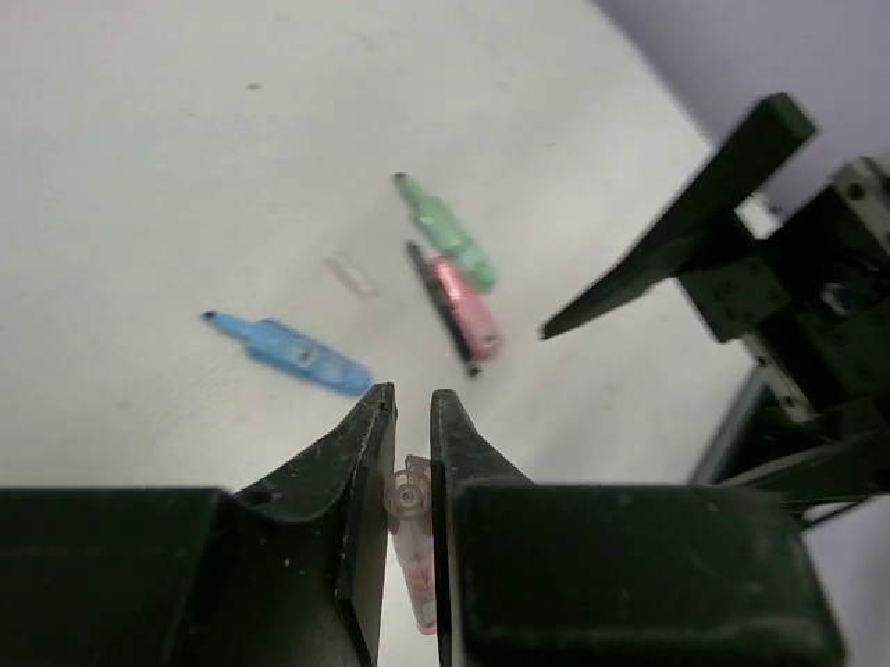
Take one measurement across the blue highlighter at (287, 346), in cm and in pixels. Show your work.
Physical size: about 2.7 cm
Edge pixels: (278, 367), (296, 330)
Size in pixels = sqrt((296 - 278)^2 + (367 - 330)^2) = 41 px
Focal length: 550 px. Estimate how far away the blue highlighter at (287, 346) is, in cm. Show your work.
Distance from the camera = focal length * physical size / size in pixels = 550 * 2.7 / 41 = 36.2 cm
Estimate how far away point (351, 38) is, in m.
0.459
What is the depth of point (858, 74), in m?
0.540
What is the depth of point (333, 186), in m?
0.417
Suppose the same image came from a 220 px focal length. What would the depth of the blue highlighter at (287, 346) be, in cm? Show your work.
Distance from the camera = focal length * physical size / size in pixels = 220 * 2.7 / 41 = 14.5 cm
